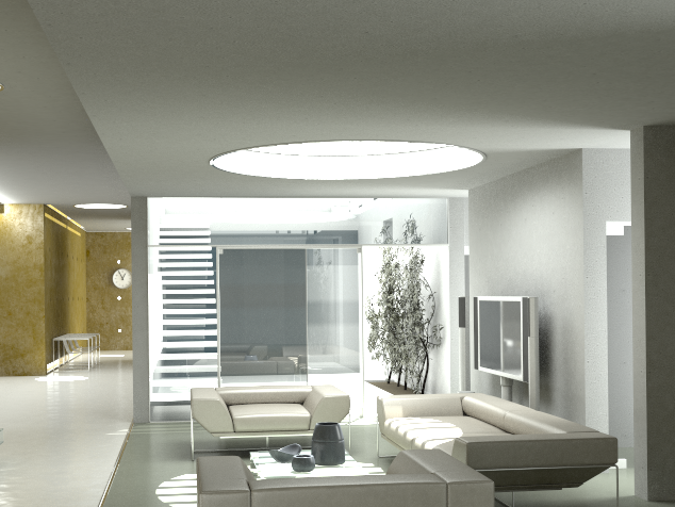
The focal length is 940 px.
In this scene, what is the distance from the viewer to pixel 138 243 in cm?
1123

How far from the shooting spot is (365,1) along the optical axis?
3.87 meters

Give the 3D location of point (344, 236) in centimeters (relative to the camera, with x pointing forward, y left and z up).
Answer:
(1164, -8, 20)

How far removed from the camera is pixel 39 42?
6.60m

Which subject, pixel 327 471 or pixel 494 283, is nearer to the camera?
pixel 327 471

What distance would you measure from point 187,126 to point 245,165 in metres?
2.63

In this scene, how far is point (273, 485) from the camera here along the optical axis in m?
4.60

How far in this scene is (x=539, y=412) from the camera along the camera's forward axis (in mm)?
7272

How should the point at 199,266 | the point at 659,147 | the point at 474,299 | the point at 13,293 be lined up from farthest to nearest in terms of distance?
the point at 13,293 > the point at 199,266 > the point at 474,299 > the point at 659,147

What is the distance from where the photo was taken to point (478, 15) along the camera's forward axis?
4.10 metres

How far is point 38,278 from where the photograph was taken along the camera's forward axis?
17898mm

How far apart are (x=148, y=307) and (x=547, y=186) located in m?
5.03

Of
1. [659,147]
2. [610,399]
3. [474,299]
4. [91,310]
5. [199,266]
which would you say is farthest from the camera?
[91,310]

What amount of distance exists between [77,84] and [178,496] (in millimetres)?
3294

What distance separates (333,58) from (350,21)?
631 mm

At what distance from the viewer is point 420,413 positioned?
839 cm

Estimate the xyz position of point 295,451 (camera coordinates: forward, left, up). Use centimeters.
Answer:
(743, 33, -157)

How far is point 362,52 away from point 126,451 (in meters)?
5.73

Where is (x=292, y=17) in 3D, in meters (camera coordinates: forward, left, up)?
(4.07, 0.19, 1.00)

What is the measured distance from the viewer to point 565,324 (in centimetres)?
827

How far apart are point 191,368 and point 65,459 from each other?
2783 mm

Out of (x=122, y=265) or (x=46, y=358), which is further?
(x=122, y=265)

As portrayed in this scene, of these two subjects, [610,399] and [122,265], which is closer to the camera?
[610,399]
